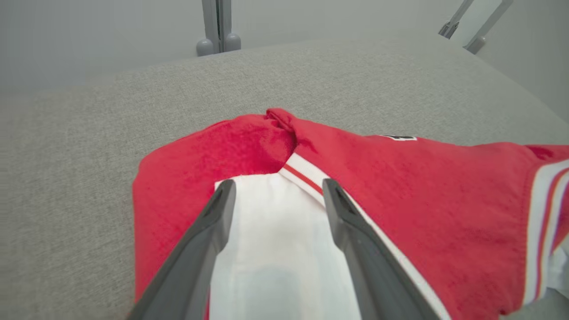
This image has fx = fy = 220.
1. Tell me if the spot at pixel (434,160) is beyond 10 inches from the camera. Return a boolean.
false
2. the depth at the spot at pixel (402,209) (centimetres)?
13.4 centimetres
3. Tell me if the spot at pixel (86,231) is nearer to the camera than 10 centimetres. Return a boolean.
false
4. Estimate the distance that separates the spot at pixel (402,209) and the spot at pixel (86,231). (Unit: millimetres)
192 millimetres
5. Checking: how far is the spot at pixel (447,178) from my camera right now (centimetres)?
14.6 centimetres
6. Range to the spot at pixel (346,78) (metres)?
0.268 metres
